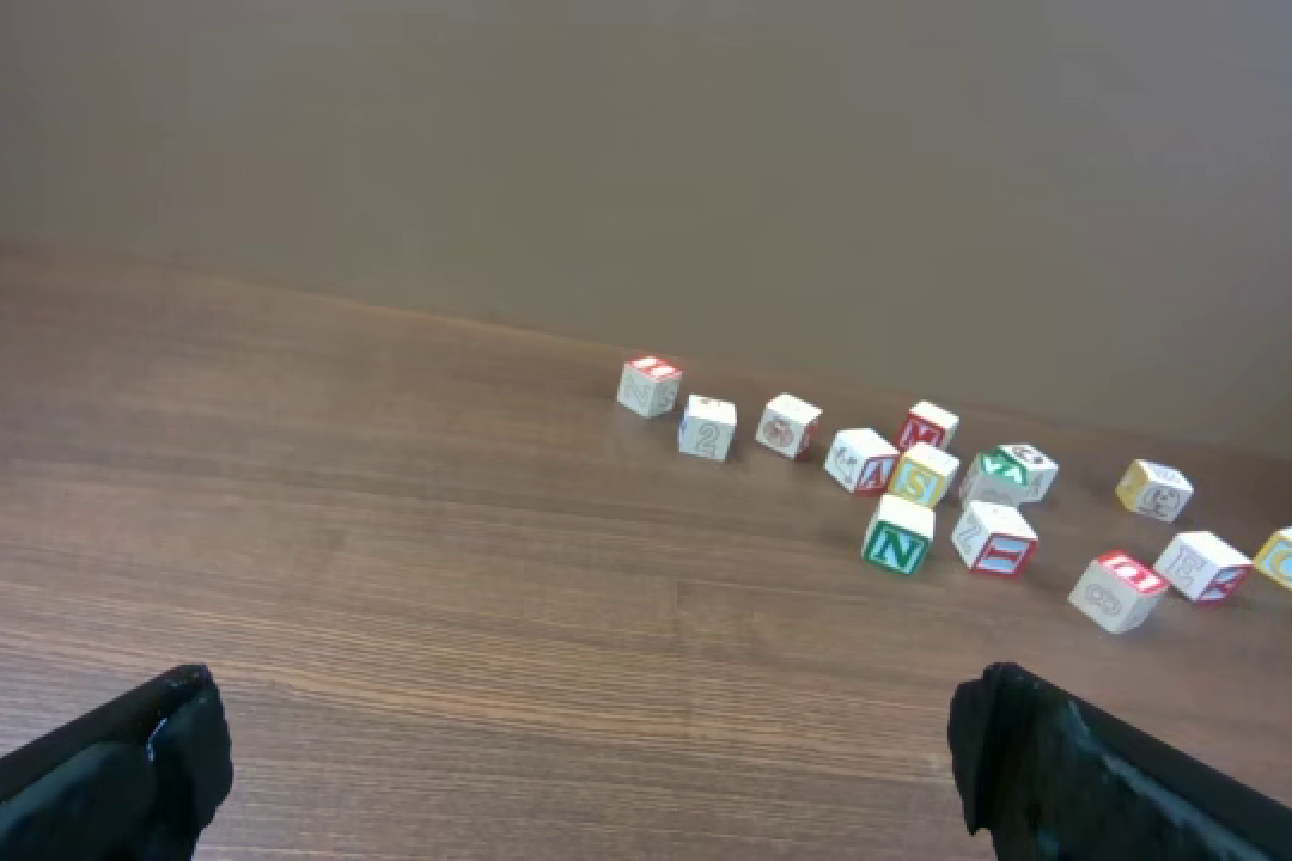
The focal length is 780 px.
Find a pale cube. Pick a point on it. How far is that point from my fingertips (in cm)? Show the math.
Where the fingertips would meet: at (595, 707), depth ≈ 9.5 cm
Pale cube: at (864, 455), depth ≈ 49.3 cm
Forward = object depth − fingertip depth = 49.3 − 9.5 = 39.8 cm
Right of the fingertips ≈ 16.7 cm
Down from the fingertips ≈ -1.9 cm
Distance = √(forward² + right² + down²) = √(39.8² + 16.7² + (-1.9)²) = 43.2 cm
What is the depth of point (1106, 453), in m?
0.638
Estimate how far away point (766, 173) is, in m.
0.574
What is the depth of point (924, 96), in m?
0.546
